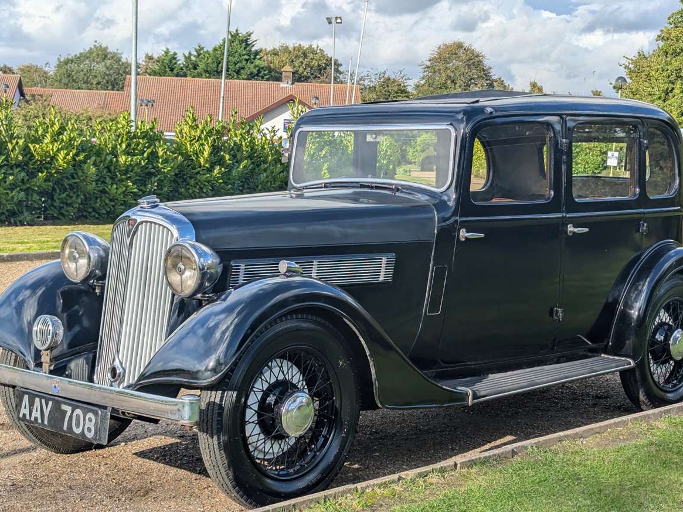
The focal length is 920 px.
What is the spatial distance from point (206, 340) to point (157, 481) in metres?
1.08

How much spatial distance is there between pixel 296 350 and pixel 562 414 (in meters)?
2.69

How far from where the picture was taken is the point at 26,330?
4.93 m

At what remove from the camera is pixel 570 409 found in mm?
6474

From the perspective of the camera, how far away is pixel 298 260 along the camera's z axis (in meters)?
4.69

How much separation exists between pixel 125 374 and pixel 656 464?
9.10 feet

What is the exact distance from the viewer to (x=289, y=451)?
4.44 m

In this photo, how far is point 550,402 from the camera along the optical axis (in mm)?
6652

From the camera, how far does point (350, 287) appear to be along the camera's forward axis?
4893 mm

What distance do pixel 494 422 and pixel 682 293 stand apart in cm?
160

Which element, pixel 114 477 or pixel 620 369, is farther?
pixel 620 369

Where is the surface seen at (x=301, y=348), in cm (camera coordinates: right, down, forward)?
(-19, 44, 438)

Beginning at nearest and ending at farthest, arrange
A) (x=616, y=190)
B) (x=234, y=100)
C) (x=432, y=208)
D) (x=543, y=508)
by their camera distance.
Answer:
(x=543, y=508)
(x=432, y=208)
(x=616, y=190)
(x=234, y=100)

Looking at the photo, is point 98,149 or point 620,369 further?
point 98,149

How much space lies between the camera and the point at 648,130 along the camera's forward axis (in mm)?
6428

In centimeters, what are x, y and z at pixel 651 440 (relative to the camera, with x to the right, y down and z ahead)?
(175, 105, 516)

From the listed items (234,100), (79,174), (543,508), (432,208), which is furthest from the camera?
(234,100)

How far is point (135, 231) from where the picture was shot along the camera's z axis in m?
4.64

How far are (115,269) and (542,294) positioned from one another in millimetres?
2583

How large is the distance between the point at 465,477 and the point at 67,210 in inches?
614

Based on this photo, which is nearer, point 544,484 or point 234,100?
point 544,484

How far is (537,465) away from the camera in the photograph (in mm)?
4658

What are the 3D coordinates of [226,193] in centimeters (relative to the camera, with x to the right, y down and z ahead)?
(-249, -135, 2000)
